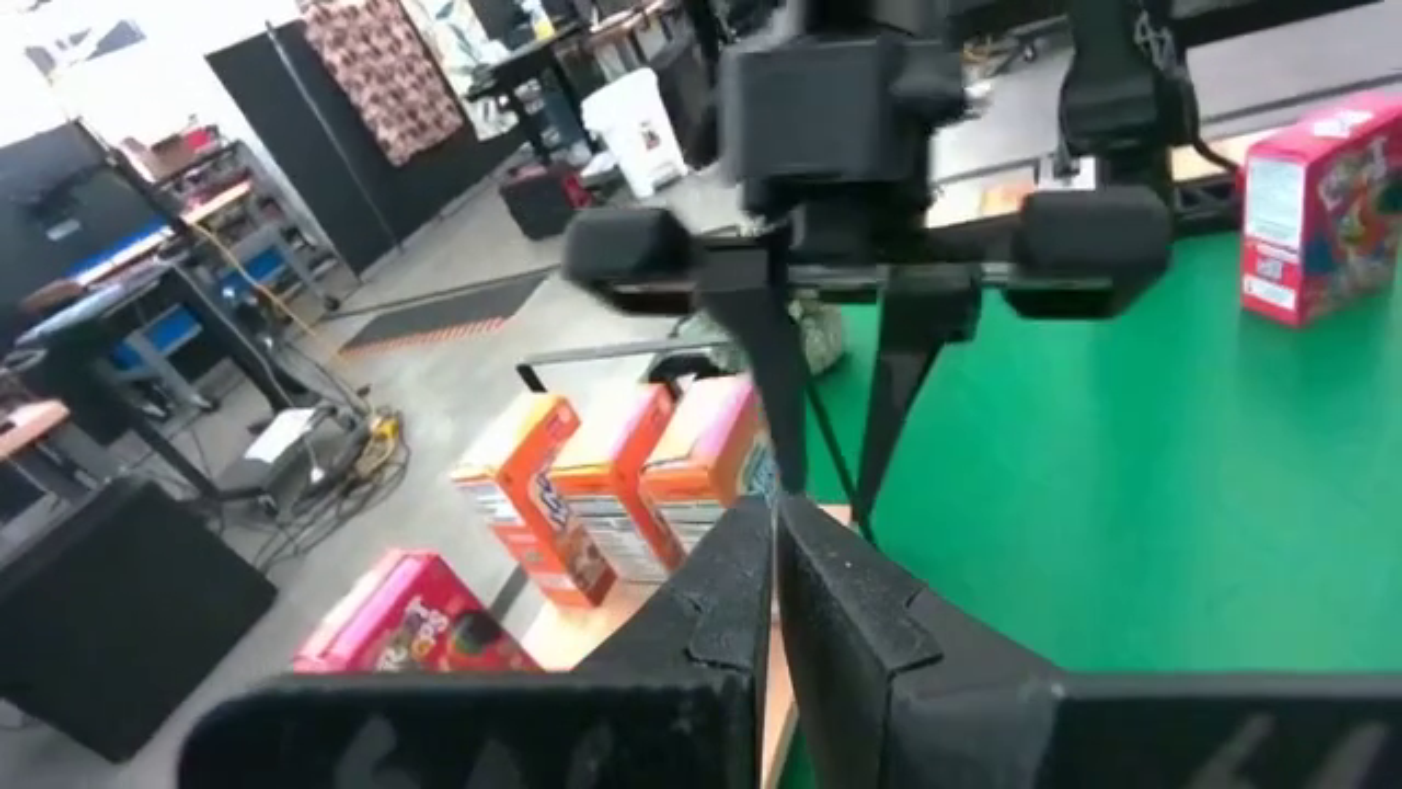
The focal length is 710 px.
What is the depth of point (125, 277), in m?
2.649
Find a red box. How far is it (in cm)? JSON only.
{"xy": [1322, 220], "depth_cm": 41.7}
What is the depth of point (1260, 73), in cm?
241.6
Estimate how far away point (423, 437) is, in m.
2.843
